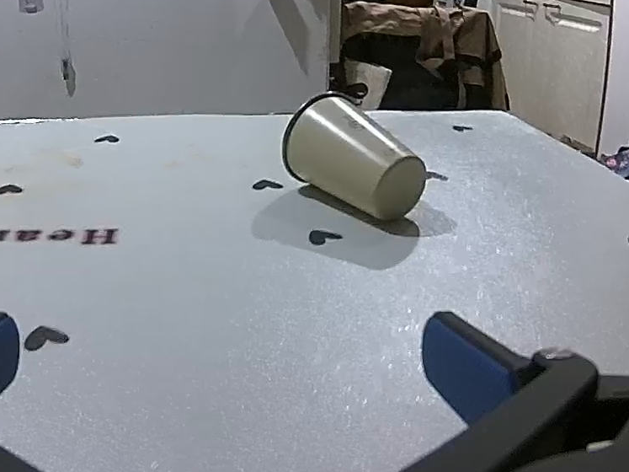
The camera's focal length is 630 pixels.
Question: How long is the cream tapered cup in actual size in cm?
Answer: 12.5 centimetres

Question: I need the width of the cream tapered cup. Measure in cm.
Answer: 7.0 centimetres

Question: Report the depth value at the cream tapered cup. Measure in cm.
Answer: 47.6 centimetres

